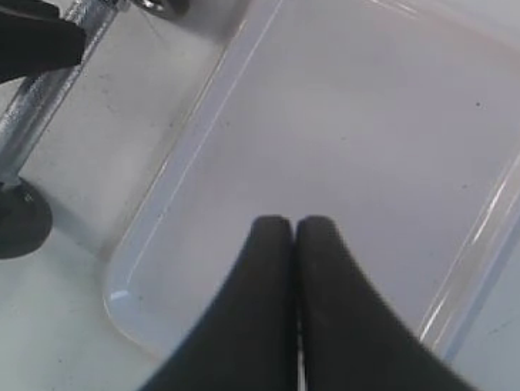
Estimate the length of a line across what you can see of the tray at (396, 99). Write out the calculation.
True size: about 20.6 cm
Opposite edges: (190, 116), (486, 278)
Size in the image = sqrt((486 - 190)^2 + (278 - 116)^2) = 337 px
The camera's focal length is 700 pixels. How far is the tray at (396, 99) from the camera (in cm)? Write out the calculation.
Distance from the camera = focal length * true size / size in the image = 700 * 20.6 / 337 = 42.8 cm
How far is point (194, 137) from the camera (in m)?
0.453
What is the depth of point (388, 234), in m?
0.417
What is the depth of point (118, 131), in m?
0.464
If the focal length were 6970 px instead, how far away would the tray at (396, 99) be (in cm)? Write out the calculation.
Distance from the camera = focal length * true size / size in the image = 6970 * 20.6 / 337 = 426.1 cm
